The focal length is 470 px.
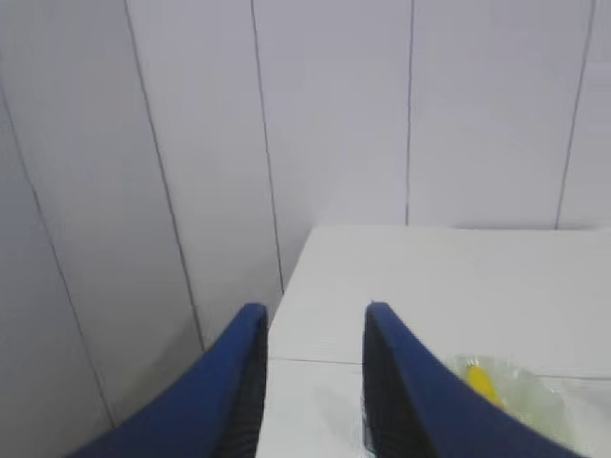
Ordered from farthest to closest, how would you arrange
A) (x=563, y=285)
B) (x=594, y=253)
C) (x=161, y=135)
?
1. (x=161, y=135)
2. (x=594, y=253)
3. (x=563, y=285)

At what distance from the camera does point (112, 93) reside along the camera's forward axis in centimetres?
124.4

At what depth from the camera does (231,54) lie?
1.247 m

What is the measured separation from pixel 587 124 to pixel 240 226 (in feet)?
3.266

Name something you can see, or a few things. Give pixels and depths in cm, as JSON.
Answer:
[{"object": "banana", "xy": [482, 383], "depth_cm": 74.5}]

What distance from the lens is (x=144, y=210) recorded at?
1.402m

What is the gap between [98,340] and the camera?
4.235 ft

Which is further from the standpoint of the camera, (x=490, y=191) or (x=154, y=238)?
(x=154, y=238)

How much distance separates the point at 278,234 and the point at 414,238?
424 mm

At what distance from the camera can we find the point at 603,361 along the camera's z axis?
82.3 centimetres

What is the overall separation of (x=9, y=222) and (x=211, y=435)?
113.3 cm

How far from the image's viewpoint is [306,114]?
128.3cm

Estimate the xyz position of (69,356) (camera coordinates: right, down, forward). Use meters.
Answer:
(-0.590, 0.357, 1.180)

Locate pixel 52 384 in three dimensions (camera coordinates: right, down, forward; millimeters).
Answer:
(-592, 400, 1108)

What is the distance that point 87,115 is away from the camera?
1.180 metres

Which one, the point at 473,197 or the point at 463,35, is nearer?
the point at 463,35

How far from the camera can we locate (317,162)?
4.411ft

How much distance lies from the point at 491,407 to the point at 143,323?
59.06 inches
